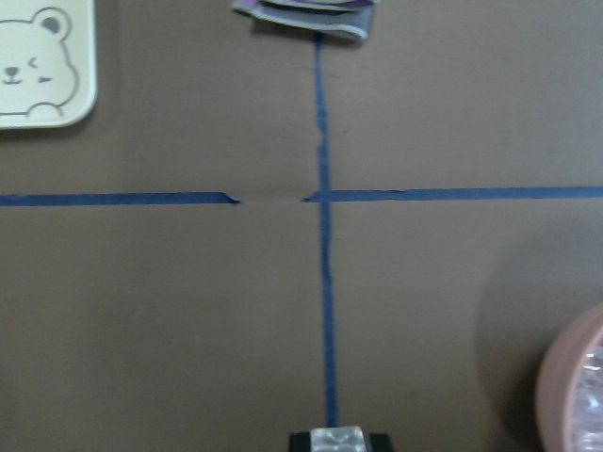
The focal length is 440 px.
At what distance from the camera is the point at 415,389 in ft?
1.222

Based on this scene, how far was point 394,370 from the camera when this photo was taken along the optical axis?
0.373m

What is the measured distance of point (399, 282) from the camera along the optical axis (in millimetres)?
378

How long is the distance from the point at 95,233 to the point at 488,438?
14.91 inches

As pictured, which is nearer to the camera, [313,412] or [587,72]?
[313,412]

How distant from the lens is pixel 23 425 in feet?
1.179

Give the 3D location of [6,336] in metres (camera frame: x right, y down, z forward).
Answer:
(-0.249, 0.094, 0.364)

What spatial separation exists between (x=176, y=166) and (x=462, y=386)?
31.1cm

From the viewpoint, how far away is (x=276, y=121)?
1.259 feet

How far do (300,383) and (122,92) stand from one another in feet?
0.968

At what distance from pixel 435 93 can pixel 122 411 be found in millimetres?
386

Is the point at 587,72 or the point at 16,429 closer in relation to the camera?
the point at 16,429

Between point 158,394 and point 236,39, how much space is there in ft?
1.032

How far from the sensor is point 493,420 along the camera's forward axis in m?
0.372

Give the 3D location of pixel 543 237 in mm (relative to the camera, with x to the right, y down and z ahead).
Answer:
(213, 12, 385)

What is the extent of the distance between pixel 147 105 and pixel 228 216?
12.0cm

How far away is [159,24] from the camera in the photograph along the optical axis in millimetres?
386

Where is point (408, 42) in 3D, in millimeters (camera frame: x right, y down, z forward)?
(95, -164, 393)

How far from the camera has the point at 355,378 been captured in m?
0.372

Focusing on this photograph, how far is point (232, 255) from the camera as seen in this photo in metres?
0.375
